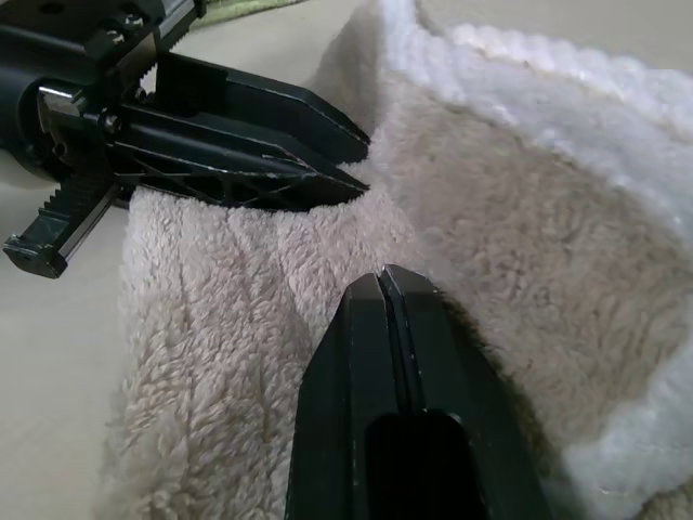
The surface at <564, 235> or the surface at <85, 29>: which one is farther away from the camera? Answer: The surface at <85, 29>
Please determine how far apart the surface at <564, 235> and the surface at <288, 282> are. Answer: 2.2 inches
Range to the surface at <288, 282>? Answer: 3.8 inches
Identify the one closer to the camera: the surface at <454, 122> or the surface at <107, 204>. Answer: The surface at <454, 122>
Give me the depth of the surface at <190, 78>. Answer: 4.9 inches
